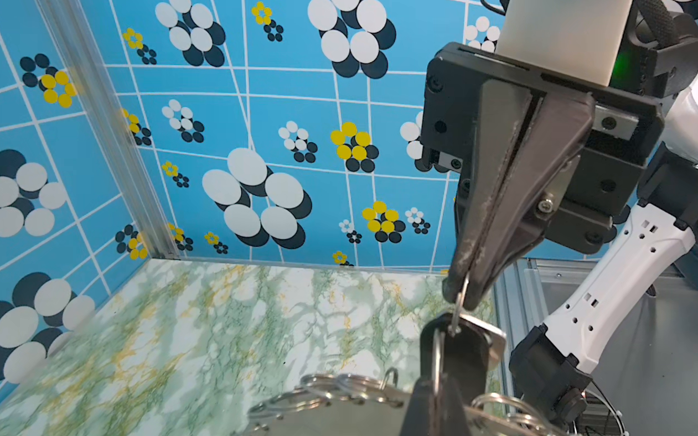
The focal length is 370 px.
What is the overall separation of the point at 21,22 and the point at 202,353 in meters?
0.520

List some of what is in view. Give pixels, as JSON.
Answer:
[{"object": "key", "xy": [476, 352]}]

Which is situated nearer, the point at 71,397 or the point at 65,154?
the point at 71,397

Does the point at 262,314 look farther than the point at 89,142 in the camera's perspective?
No

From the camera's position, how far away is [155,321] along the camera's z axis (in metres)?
0.687

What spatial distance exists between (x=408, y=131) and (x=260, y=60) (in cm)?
27.5

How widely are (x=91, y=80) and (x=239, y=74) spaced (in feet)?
0.803

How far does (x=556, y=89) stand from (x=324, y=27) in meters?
0.538

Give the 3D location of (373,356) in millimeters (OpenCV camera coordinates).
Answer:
(45, 196, 593)

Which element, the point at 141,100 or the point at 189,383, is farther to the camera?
the point at 141,100

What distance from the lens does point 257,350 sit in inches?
24.62

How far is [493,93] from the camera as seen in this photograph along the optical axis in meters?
0.136

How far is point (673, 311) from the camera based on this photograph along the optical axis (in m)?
0.567

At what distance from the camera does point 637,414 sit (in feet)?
1.528

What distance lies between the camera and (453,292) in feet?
0.413

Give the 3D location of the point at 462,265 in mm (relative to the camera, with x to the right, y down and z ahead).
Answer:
(40, 15, 124)

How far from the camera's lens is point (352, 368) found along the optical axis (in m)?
0.582

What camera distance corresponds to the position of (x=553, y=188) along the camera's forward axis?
0.133 metres
